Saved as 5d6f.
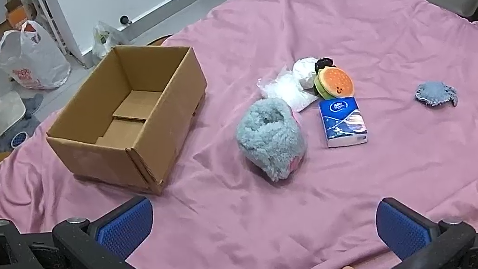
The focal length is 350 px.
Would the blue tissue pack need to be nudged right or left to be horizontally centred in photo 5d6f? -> left
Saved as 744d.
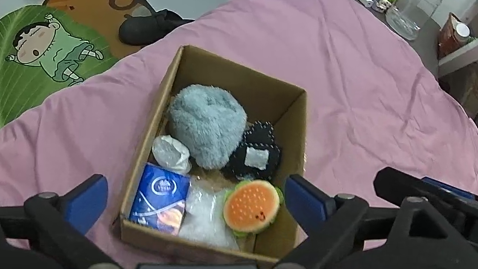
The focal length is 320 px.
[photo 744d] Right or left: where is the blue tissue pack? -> left
